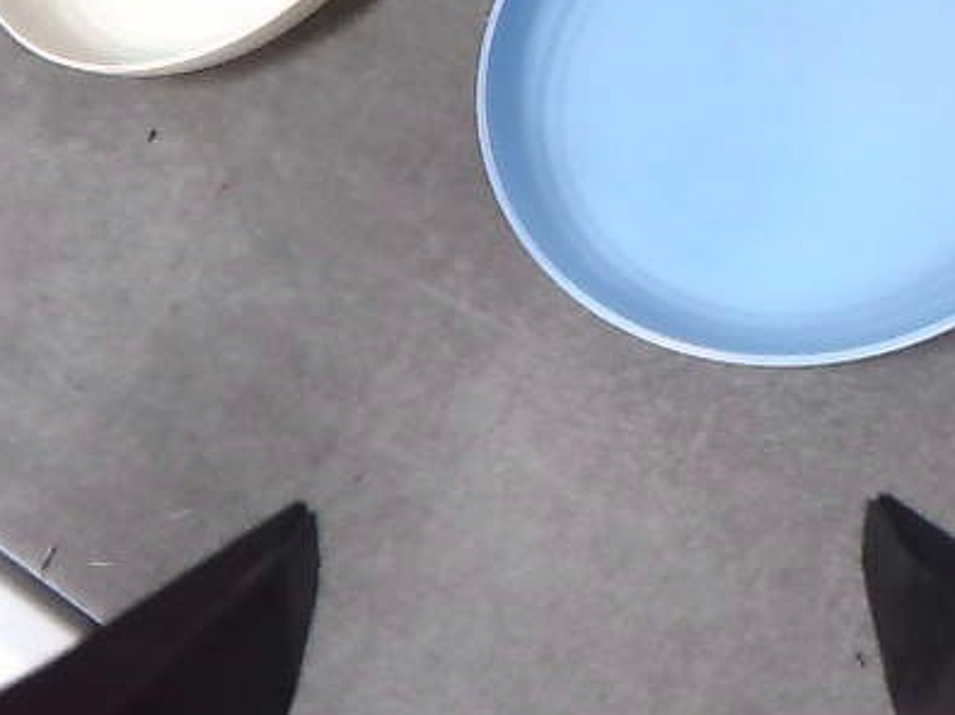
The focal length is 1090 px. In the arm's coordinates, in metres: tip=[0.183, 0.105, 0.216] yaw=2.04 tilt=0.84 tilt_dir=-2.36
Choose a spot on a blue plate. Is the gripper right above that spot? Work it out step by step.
Blue plate: pixel (815, 66)
Where the gripper would land: (821, 665)
Gap right in the image ≈ 0.014 m
Gap up in the image ≈ 0.180 m
Image right, in the arm's axes = (cos(yaw), sin(yaw)) = (cos(2.04), sin(2.04)) = (-0.452, 0.892)
Image up, in the arm's axes = (-sin(yaw), cos(yaw)) = (-0.892, -0.452)
Move = gap right · image right + gap up · image up = 0.014 · (-0.452, 0.892) + 0.180 · (-0.892, -0.452) = (-0.167, -0.069) m
New position = tip + move = (0.183, 0.105) + (-0.167, -0.069) = (0.016, 0.036) m
Distance to move = √((-0.167)² + (-0.069)²) = 0.181 m
Lined up (within 0.02 m)? 0.181 ≥ 0.02, so no
